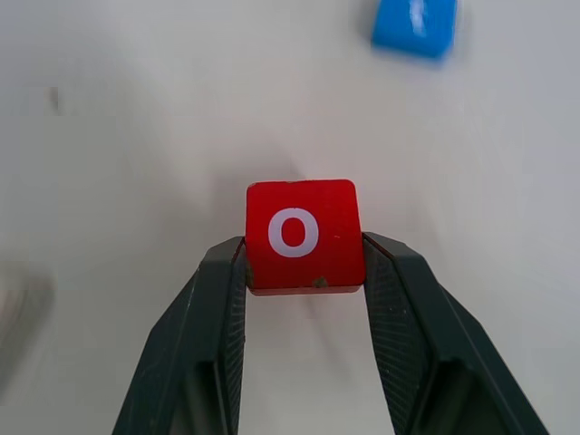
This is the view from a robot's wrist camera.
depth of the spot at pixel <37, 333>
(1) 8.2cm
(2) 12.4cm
2

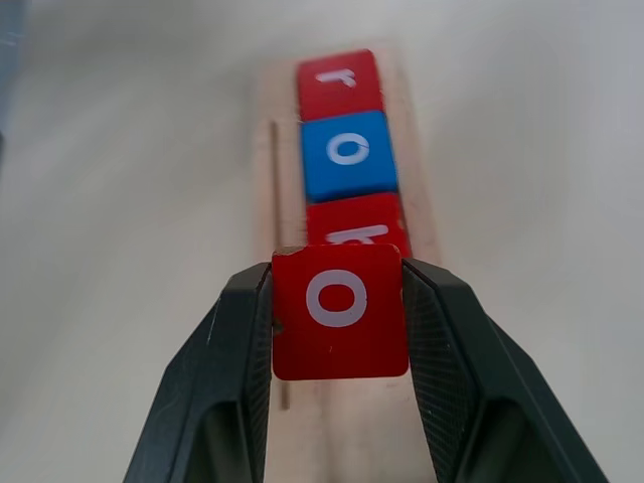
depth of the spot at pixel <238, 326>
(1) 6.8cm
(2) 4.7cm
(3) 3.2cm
1

